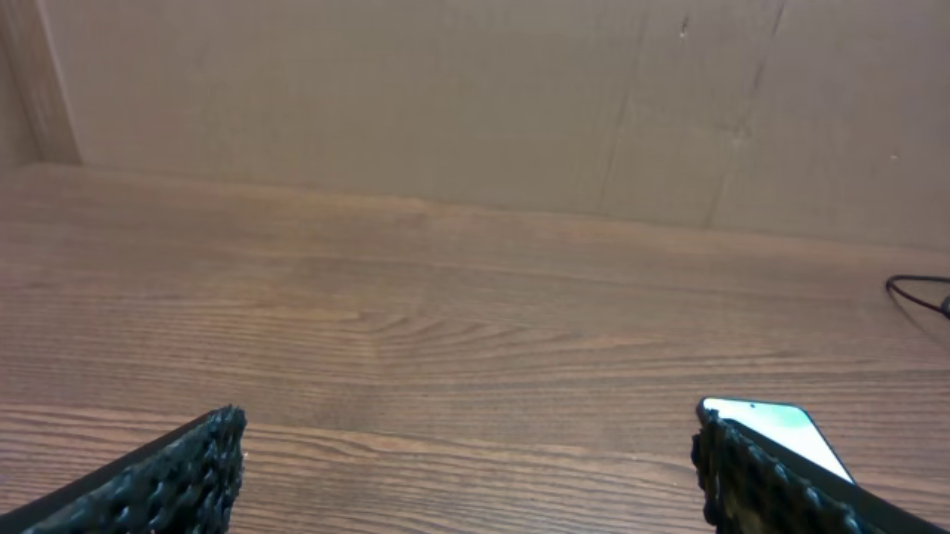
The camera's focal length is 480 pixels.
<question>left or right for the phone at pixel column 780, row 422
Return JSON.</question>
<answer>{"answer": "right"}</answer>
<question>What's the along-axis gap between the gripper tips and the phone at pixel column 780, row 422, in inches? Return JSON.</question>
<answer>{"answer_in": 6.8}</answer>
